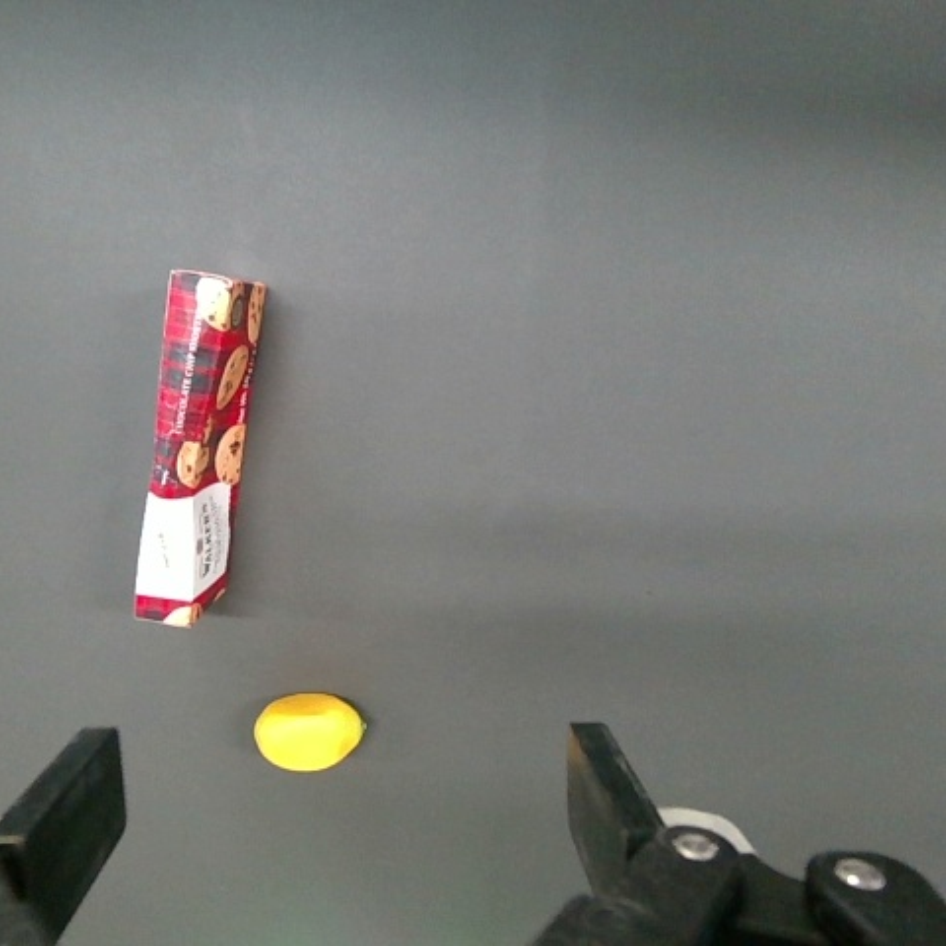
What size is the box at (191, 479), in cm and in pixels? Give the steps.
Real span ≈ 22.7 cm
Endpoints: (172, 624), (218, 276)
Span in pixels = √((218 - 172)² + (624 - 276)²) = 351 px
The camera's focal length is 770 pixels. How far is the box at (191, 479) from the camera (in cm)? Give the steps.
Distance from the camera = focal length · real span / span in pixels = 770 · 22.7 / 351 = 49.8 cm
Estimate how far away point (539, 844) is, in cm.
64.2
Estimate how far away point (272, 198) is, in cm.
52.7
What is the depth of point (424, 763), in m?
0.619
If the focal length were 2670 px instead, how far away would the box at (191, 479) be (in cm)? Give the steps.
Distance from the camera = focal length · real span / span in pixels = 2670 · 22.7 / 351 = 172.7 cm
